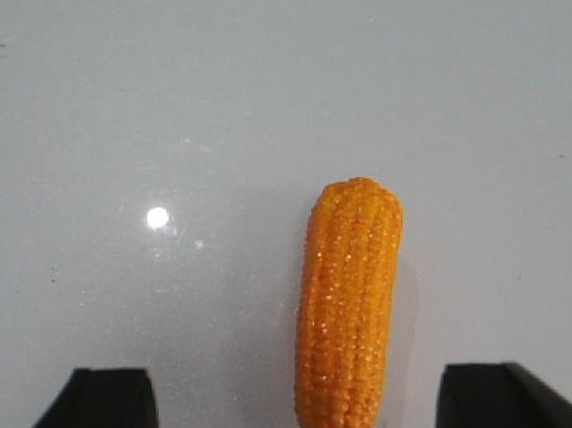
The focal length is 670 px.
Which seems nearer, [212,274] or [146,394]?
[146,394]

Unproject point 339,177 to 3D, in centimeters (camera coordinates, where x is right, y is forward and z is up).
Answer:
(3.0, 37.7, 2.0)

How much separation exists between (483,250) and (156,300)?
0.564ft

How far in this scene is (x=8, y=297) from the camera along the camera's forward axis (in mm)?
341

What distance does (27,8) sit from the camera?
446mm

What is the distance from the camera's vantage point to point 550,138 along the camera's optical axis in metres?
0.389

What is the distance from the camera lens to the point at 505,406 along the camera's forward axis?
0.101m

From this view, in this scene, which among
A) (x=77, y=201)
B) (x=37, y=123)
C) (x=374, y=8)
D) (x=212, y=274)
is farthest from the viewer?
(x=374, y=8)

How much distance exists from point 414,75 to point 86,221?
8.36 inches

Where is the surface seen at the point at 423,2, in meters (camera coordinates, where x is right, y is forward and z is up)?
(0.090, 0.446, 0.138)

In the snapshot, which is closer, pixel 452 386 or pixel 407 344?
pixel 452 386

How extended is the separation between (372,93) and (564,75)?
117 millimetres

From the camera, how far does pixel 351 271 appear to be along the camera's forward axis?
0.989ft

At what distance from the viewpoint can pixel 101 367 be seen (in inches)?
12.47

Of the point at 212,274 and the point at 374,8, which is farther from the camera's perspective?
the point at 374,8

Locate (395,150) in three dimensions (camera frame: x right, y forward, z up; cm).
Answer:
(6.2, 38.6, 3.6)

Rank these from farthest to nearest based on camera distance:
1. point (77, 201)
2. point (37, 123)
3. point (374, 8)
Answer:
1. point (374, 8)
2. point (37, 123)
3. point (77, 201)

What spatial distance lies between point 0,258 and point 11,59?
0.141 metres

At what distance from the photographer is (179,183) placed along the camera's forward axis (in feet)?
1.233

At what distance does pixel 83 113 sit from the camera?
1.316ft

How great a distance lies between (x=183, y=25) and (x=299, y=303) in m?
0.221

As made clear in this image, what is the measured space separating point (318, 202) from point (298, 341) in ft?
0.230

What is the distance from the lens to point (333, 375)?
28.2cm
